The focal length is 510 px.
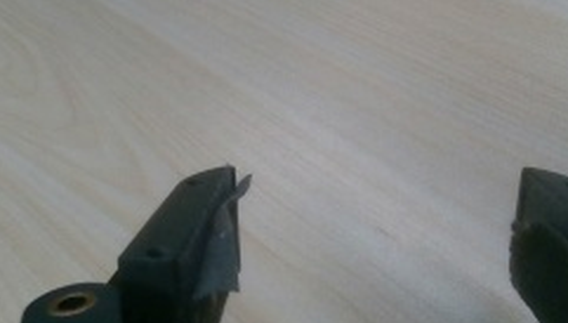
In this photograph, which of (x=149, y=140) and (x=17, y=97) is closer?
(x=149, y=140)

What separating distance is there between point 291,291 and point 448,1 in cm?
11.7

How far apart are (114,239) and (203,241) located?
94 mm

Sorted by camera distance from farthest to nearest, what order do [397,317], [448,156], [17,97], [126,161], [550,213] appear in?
[17,97] > [126,161] > [448,156] > [397,317] > [550,213]

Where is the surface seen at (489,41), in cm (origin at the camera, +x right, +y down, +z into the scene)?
(6.9, -4.0, 16.6)

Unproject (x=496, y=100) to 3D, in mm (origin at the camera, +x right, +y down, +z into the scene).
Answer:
(66, -19, 154)

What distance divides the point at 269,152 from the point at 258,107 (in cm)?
2.0

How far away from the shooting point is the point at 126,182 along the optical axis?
17.3cm

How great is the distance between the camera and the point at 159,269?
0.219ft

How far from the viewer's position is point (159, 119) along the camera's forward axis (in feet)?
0.605

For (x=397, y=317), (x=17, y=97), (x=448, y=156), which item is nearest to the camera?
(x=397, y=317)

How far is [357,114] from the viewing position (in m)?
0.164

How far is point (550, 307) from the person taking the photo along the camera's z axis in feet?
0.268

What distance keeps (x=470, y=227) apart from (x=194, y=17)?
0.449 ft

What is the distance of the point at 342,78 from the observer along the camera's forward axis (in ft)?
0.568

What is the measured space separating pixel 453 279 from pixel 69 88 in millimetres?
159

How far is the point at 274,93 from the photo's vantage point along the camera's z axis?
0.583 feet

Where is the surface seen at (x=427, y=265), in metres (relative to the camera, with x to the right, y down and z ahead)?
(0.038, 0.027, 0.132)

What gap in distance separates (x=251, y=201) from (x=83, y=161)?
65mm

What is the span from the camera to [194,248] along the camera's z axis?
73mm

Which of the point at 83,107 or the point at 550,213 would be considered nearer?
the point at 550,213

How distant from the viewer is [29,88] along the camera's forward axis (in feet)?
0.693

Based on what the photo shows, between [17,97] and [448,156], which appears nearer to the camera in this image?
[448,156]
